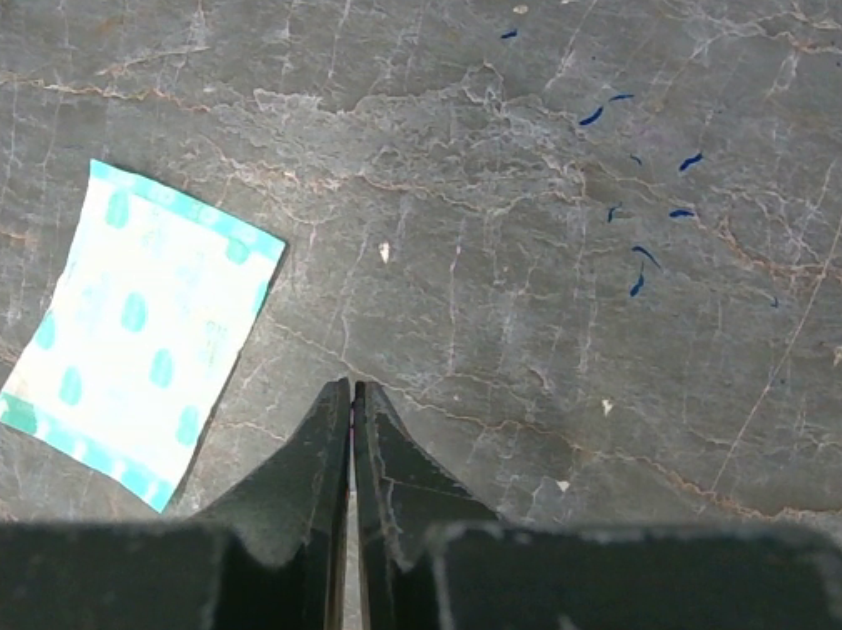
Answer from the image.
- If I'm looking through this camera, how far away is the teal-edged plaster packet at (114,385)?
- The camera is 22 centimetres from the teal-edged plaster packet at (114,385).
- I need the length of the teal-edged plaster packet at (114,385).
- 9 centimetres end to end.
